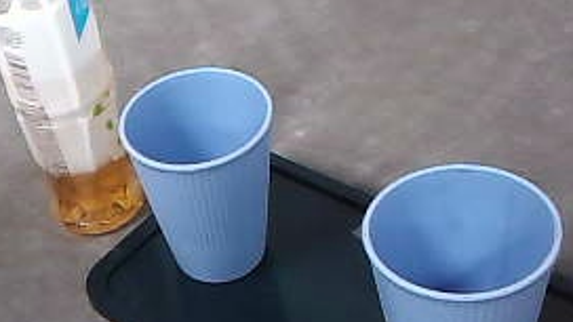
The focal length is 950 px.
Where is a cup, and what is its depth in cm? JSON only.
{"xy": [460, 236], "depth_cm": 46.5}
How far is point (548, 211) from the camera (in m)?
0.41
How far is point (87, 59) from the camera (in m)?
0.52
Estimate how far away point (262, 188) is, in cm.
52.1
